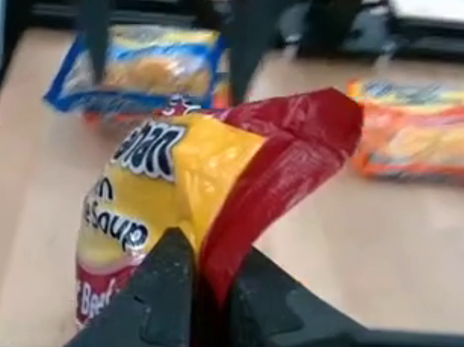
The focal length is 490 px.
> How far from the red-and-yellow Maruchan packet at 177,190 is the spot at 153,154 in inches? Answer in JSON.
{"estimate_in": 0.5}
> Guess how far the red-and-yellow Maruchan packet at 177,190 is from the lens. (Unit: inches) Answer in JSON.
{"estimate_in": 4.0}
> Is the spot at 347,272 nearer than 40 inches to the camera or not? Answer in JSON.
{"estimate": true}
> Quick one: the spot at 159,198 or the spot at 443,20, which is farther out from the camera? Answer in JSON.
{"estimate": "spot at 443,20"}
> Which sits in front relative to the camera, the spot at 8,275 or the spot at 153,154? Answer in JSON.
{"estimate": "spot at 153,154"}
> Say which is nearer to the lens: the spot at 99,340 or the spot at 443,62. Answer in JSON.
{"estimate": "spot at 99,340"}
